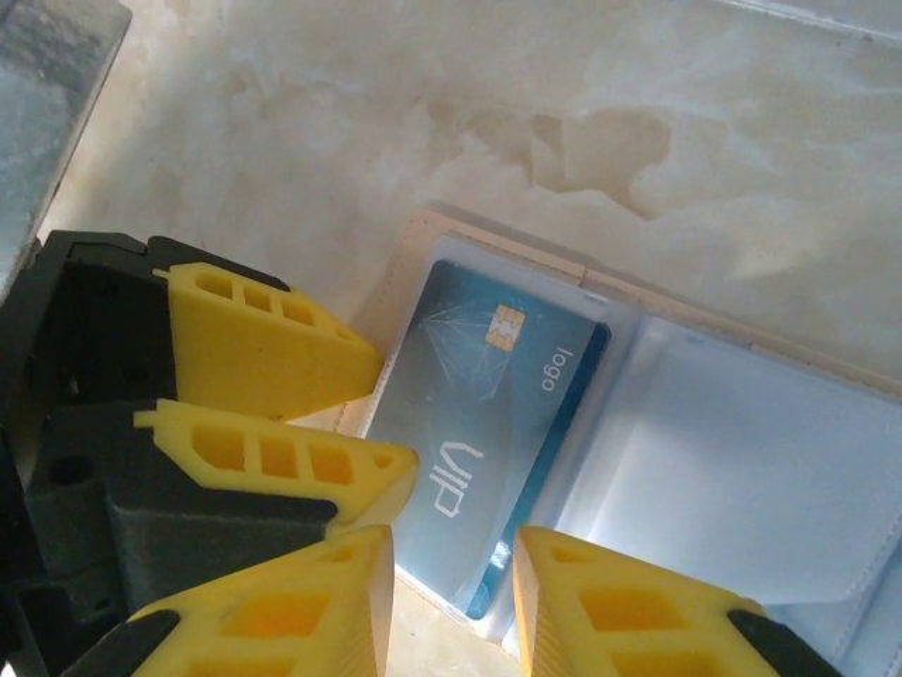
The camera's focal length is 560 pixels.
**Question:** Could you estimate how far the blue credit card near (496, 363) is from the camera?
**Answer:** The distance from the camera to the blue credit card near (496, 363) is 14.9 centimetres.

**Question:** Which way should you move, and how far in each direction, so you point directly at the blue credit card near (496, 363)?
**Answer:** The in-plane displacement between the gripper axis and the blue credit card near (496, 363) amounts to 1.2 centimetres to the right and 0.3 centimetres up.

